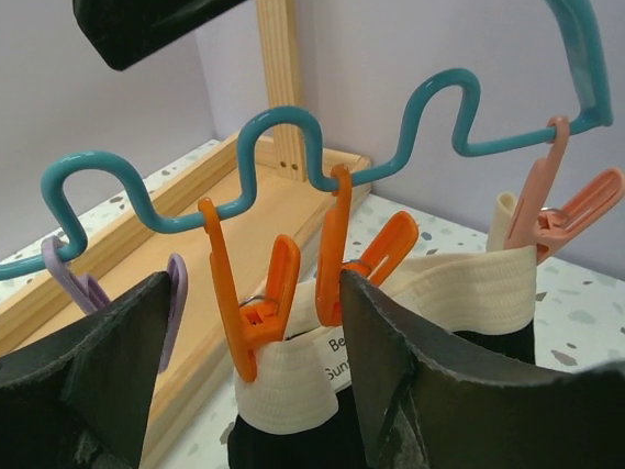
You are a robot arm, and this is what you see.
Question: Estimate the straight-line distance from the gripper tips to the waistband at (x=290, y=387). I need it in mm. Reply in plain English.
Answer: The waistband at (x=290, y=387) is located 43 mm from the end effector's fingertips.

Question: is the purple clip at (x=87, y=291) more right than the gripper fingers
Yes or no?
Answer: no

